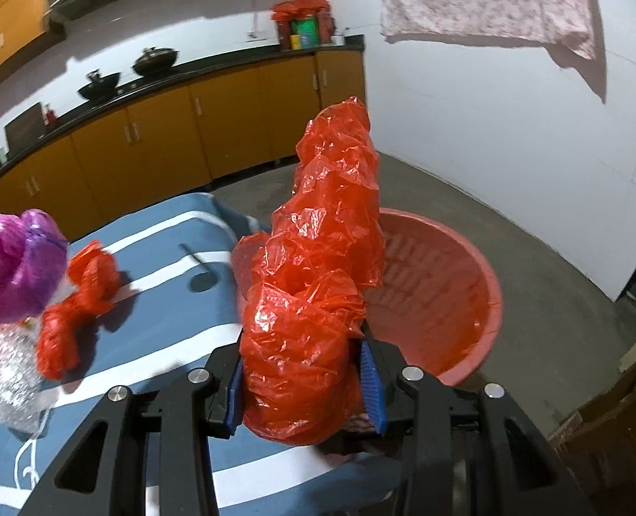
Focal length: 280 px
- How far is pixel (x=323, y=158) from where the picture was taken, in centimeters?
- 10.3 cm
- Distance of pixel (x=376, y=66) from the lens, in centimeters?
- 147.4 cm
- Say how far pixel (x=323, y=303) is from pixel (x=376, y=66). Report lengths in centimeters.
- 190.3 cm
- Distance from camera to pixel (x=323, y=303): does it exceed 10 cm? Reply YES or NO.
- NO
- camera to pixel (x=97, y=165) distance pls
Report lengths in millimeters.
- 1152 mm
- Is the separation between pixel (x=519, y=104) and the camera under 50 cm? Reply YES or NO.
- NO
